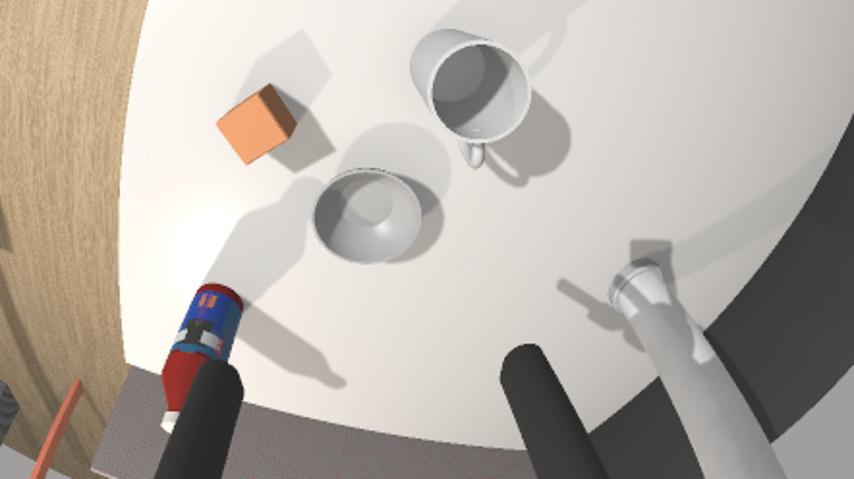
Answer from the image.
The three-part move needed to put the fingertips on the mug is 10.0cm to the right, 6.0cm up and 28.8cm forward.
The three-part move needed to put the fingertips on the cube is 8.5cm to the left, 3.1cm up and 25.3cm forward.
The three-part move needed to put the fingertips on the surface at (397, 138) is 3.5cm to the right, 0.9cm up and 30.3cm forward.
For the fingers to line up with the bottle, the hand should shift 17.6cm to the left.
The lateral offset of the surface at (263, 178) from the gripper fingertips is 9.9cm to the left.
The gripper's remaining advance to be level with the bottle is 24.3cm.
